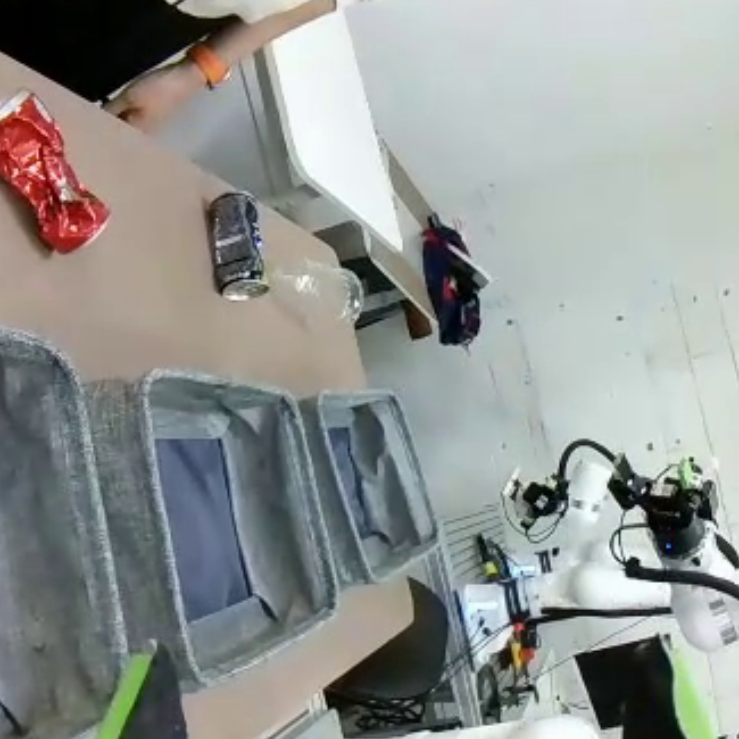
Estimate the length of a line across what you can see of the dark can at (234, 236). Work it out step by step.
Physical size ≈ 11.6 cm
Endpoints: (228, 195), (244, 298)
Size in pixels = √((244 − 228)² + (298 − 195)²) = 104 px
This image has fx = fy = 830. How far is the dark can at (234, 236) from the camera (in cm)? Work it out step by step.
Depth = focal length × physical size ÷ size in pixels = 830 × 11.6 ÷ 104 = 92.6 cm
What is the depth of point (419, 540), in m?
1.11
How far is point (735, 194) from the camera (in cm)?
332.2
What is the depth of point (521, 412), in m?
3.70
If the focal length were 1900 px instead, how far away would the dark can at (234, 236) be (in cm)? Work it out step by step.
Depth = focal length × physical size ÷ size in pixels = 1900 × 11.6 ÷ 104 = 211.9 cm
